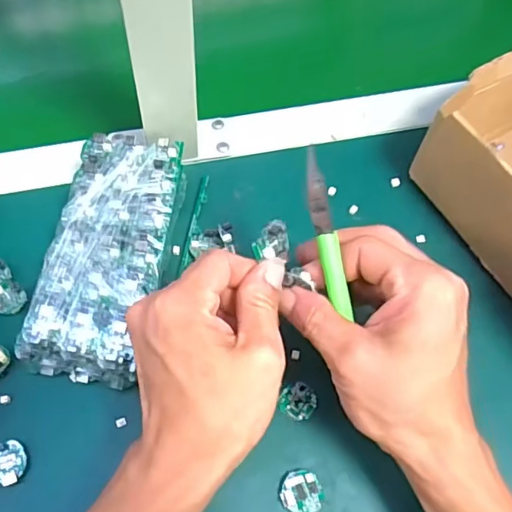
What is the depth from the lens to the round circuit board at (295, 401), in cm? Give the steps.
Edge pixels: (298, 381), (298, 421)
True size parallel to the image plane ≈ 2.6 cm
Apparent size = 421 - 381 = 40 px
Focal length ≈ 520 px
Distance = focal length * true size / apparent size = 520 * 2.6 / 40 = 33.8 cm
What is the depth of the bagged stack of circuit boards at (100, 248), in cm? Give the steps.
Edge pixels: (133, 139), (70, 380)
True size parallel to the image plane ≈ 17.2 cm
Apparent size = sqrt((133 - 70)^2 + (380 - 139)^2) = 249 px
Distance = focal length * true size / apparent size = 520 * 17.2 / 249 = 35.9 cm
